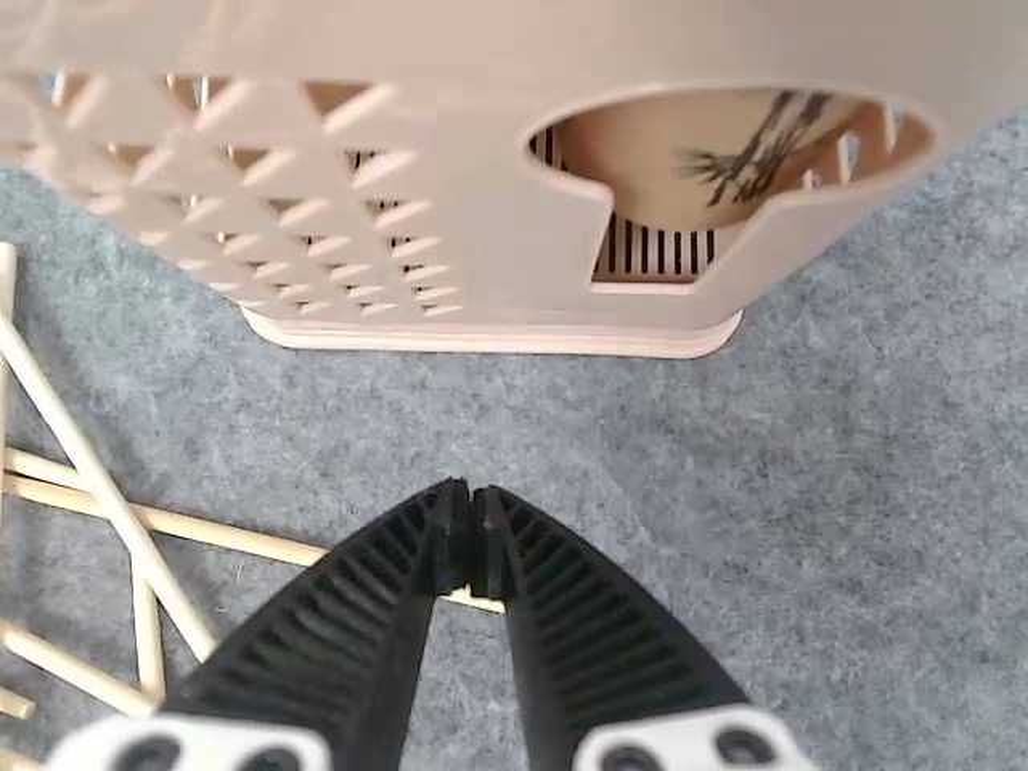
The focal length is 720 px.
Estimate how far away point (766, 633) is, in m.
0.19
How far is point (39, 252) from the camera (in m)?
0.21
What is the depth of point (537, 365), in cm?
20.6
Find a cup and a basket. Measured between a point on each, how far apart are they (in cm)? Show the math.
Cup: pixel (722, 155), depth ~ 10.2 cm
Basket: pixel (482, 193), depth ~ 10.6 cm
Difference across the image ~ 3.4 cm
Depth difference = 10.6 - 10.2 = 0.4 cm
Straight-line distance = sqrt(difference across the image**2 + depth difference**2) = sqrt(3.4**2 + 0.4**2) = 3.4 cm
